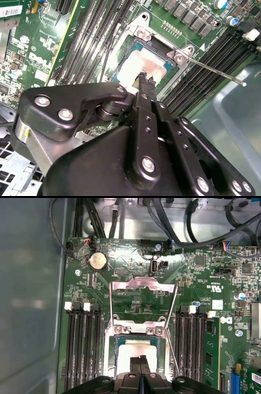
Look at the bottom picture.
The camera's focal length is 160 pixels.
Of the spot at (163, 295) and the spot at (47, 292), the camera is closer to the spot at (47, 292).
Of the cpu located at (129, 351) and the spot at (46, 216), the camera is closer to the spot at (46, 216).
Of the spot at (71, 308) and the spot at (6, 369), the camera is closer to the spot at (6, 369).
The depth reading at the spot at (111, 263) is 195 millimeters.
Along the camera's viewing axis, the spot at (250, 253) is 198 millimeters out.
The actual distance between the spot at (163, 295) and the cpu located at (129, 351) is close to 76 millimeters.
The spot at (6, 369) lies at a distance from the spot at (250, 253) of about 271 millimeters.
